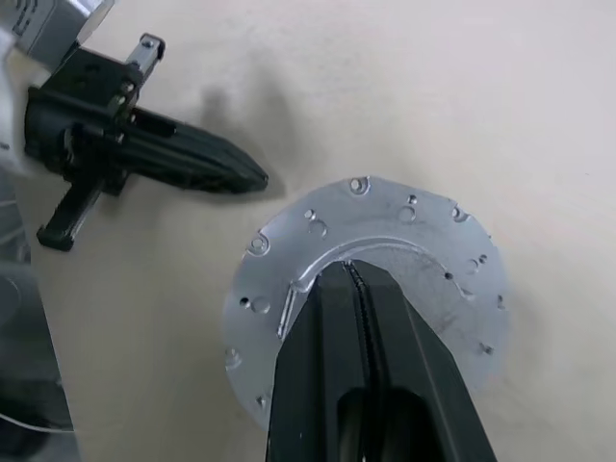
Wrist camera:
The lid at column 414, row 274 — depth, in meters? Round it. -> about 0.11 m
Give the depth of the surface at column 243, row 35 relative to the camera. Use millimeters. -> about 250 mm
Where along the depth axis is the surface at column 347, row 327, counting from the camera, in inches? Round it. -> about 3 in
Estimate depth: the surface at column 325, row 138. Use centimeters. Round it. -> about 21 cm
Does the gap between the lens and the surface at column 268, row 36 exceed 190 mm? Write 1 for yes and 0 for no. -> 1
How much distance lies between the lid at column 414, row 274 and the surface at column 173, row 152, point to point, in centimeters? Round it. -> about 13 cm
